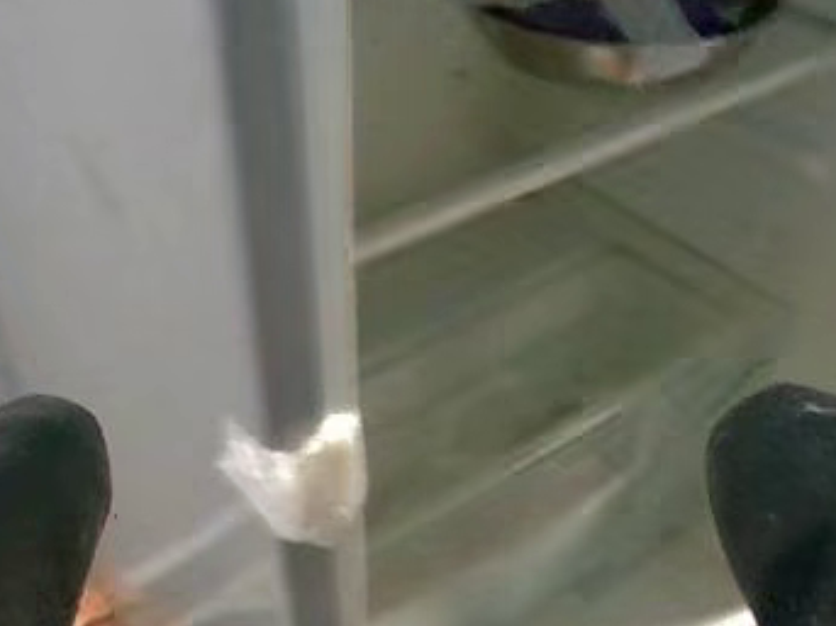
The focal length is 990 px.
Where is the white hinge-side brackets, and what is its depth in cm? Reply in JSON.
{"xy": [293, 476], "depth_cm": 29.2}
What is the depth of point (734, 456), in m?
0.096
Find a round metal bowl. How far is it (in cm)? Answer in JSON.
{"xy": [617, 3], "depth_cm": 46.1}
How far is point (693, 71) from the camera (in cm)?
45.5
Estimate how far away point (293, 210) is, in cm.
24.1
